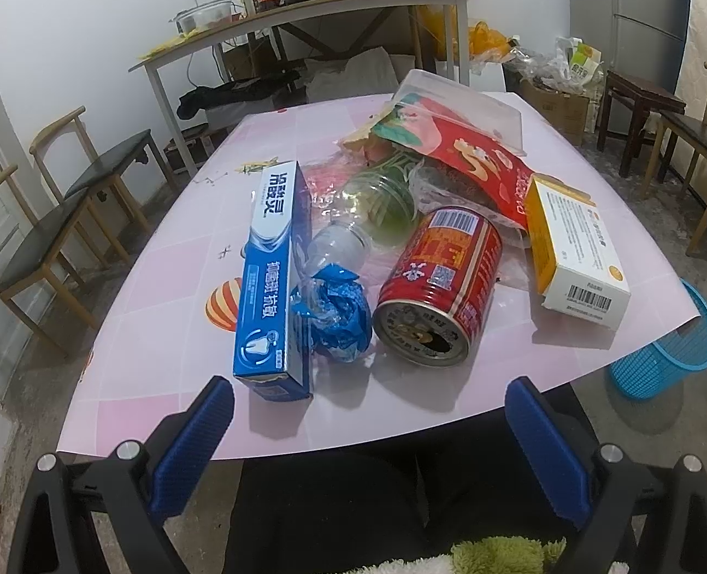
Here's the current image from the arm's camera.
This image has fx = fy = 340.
What distance separates pixel (x=98, y=428) from pixel (x=381, y=123), in centimeters? Roughly is fine.
36 centimeters
Is pixel (x=98, y=428) located more distant from the camera compared to pixel (x=425, y=284)? Yes or no?
yes
For my depth test, please say which of pixel (x=319, y=560) and pixel (x=335, y=108) is the farther object.
pixel (x=335, y=108)
how far apart pixel (x=335, y=108) and pixel (x=117, y=287)
In centimeters, please. Roughly is fine.
116 centimeters
Can you tell me whether pixel (x=117, y=287) or pixel (x=381, y=123) is closer to the camera?
pixel (x=381, y=123)
What depth does the camera see pixel (x=553, y=218) at, in centimeters? Roughly is fine.
21 centimeters
Any idea how far pixel (x=319, y=560) is from pixel (x=425, y=284), in centimeters? Roughly is fine.
18 centimeters
